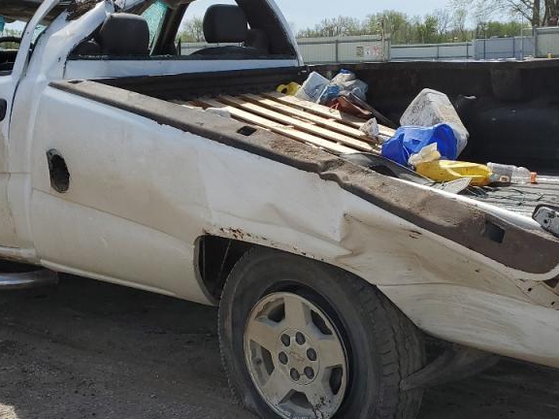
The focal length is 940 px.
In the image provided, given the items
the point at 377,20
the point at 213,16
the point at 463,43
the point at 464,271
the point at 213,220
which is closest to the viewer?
the point at 464,271

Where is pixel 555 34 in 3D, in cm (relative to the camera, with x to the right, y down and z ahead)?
(988, -627, 3339)

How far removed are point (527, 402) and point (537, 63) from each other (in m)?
1.96

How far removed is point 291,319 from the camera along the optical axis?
3.71 metres

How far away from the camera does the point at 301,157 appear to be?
3.40 metres

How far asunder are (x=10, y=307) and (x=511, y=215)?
3862 millimetres

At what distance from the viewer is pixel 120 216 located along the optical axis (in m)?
4.17

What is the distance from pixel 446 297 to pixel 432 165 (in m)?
0.86

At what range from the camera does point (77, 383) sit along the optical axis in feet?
14.9

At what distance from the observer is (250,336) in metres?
3.85

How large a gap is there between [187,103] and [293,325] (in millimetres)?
1807

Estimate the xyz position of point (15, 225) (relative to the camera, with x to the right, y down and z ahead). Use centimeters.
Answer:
(-134, 8, 476)

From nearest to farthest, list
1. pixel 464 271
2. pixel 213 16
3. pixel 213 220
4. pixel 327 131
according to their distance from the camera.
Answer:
1. pixel 464 271
2. pixel 213 220
3. pixel 327 131
4. pixel 213 16

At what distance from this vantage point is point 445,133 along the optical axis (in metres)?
4.28

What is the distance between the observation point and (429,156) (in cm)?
391

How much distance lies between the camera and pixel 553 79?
202 inches

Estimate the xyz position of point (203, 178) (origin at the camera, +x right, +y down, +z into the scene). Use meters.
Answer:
(-0.30, -0.12, 3.73)

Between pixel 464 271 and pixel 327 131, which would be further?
pixel 327 131

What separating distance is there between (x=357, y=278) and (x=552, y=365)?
2.47ft

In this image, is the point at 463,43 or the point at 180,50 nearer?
the point at 180,50

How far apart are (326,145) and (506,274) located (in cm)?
153

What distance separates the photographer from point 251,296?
12.5ft

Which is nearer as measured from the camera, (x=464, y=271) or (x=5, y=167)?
(x=464, y=271)
